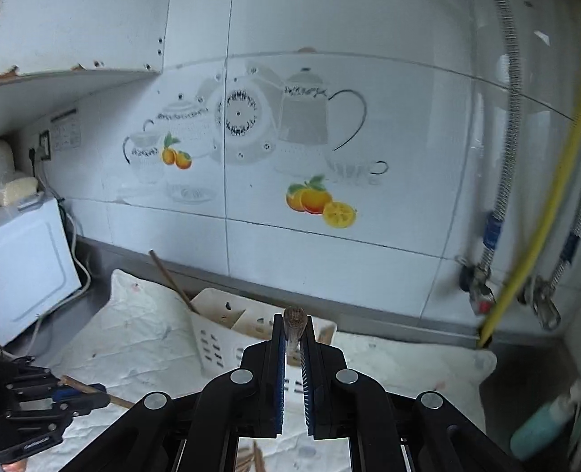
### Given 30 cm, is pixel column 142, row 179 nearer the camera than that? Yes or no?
No.

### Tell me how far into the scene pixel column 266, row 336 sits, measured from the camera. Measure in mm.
385 mm or so.

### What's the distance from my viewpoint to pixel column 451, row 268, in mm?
Estimated at 346 mm.

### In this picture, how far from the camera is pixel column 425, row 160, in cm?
Around 30.8 cm.

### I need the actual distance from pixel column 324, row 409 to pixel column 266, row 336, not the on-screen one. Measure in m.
About 0.337 m, straight-line.

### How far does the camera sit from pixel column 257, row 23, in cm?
Approximately 29.6 cm.

